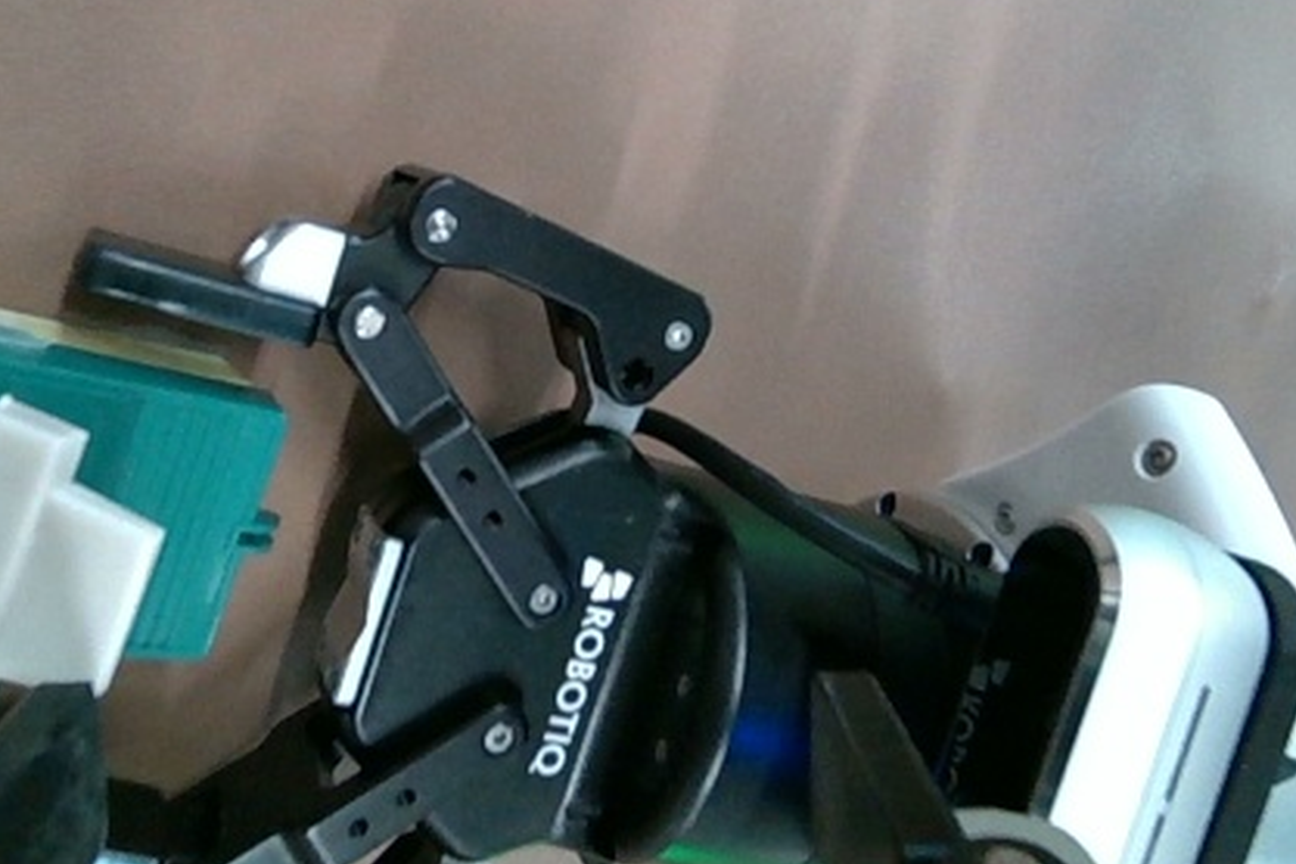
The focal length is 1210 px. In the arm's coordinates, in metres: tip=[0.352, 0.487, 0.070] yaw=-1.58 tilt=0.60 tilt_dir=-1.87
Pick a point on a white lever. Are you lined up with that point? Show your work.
White lever: pixel (4, 582)
Where the gripper would land, going straight down: (250, 487)
Offset right in the image: about -0.051 m
Offset up in the image: about 0.027 m, after correcting for the viewing angle (in raw pixels, the point is below the landing spot)
Image right, in the arm's axes = (cos(yaw), sin(yaw)) = (cos(-1.58), sin(-1.58)) = (-0.009, -1.000)
Image up, in the arm's axes = (-sin(yaw), cos(yaw)) = (1.000, -0.009)
Move = offset right * image right + offset up * image up = -0.051 * (-0.009, -1.000) + 0.027 * (1.000, -0.009) = (0.027, 0.051) m
Target = tip + move = (0.352, 0.487) + (0.027, 0.051) = (0.379, 0.538) m
Length of the move = sqrt(0.027^2 + 0.051^2) = 0.058 m
Lined up (within 0.02 m)? 0.058 >= 0.02, so no
